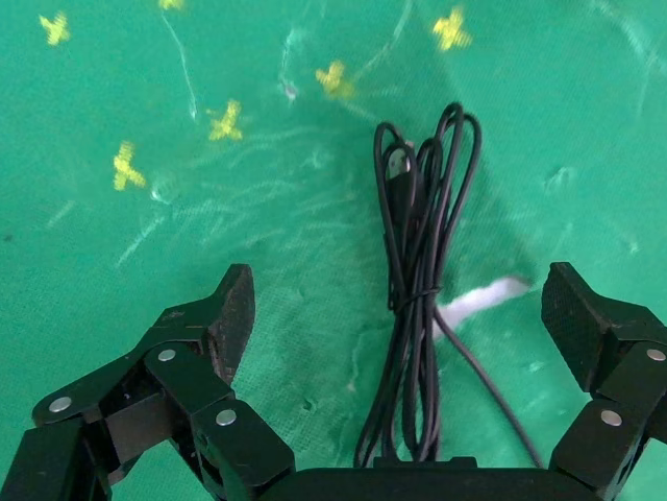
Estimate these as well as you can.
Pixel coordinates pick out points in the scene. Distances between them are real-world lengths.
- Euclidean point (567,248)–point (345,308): 9.5 cm.
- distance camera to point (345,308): 18.0 cm.
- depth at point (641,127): 18.5 cm.
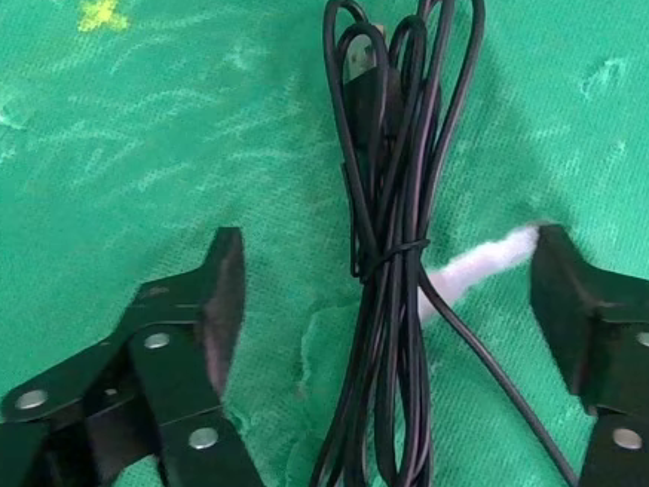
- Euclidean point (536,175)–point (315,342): 7.4 cm.
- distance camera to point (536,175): 17.2 cm.
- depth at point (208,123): 17.4 cm.
